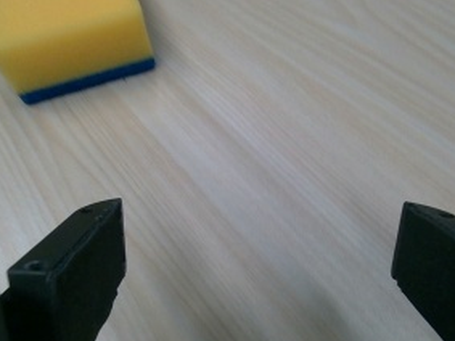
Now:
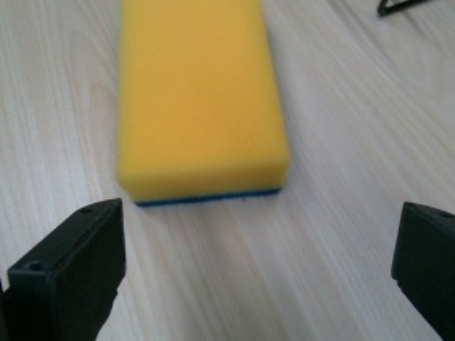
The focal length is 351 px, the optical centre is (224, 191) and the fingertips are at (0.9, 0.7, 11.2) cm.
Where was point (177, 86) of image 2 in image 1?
out of view
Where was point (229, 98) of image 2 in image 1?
out of view
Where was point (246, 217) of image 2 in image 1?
[134, 98]
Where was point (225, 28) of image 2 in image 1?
out of view
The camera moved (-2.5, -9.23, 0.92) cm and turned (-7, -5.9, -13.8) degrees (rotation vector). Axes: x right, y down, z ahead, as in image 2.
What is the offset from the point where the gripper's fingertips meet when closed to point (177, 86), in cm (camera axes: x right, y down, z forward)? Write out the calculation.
In image 1: out of view, so can't triangulate
Estimated depth ~ 15.0 cm
Right of the camera = (x - centre x) * depth / focal length = (177 - 224) * 15.0 / 351 = -2.0 cm
Down from the camera = (y - centre y) * depth / focal length = (86 - 191) * 15.0 / 351 = -4.5 cm
From the fingertips = (right, down, depth) - fingertips = (-2.0, -4.5, 15.0) - (0.9, 0.7, 11.2) = (-2.9, -5.2, 3.8) cm
Between the fingers? no
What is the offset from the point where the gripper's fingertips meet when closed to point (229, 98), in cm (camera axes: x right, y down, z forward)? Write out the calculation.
In image 1: out of view, so can't triangulate
Estimated depth ~ 14.7 cm
Right of the camera = (x - centre x) * depth / focal length = (229 - 224) * 14.7 / 351 = 0.2 cm
Down from the camera = (y - centre y) * depth / focal length = (98 - 191) * 14.7 / 351 = -3.9 cm
From the fingertips = (right, down, depth) - fingertips = (0.2, -3.9, 14.7) - (0.9, 0.7, 11.2) = (-0.7, -4.6, 3.5) cm
Between the fingers? no
